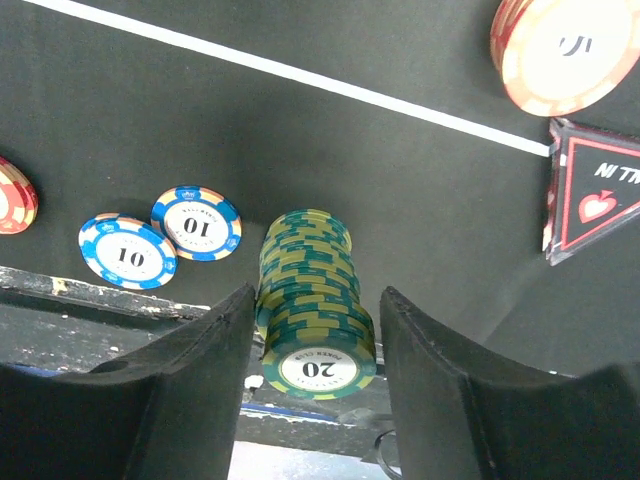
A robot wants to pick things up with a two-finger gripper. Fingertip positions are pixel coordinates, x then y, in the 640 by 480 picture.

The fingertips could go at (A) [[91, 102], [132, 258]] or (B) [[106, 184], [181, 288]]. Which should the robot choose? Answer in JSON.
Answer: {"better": "B", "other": "finger_hits_object"}

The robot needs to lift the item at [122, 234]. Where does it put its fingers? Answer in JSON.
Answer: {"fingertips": [[60, 209], [199, 273]]}

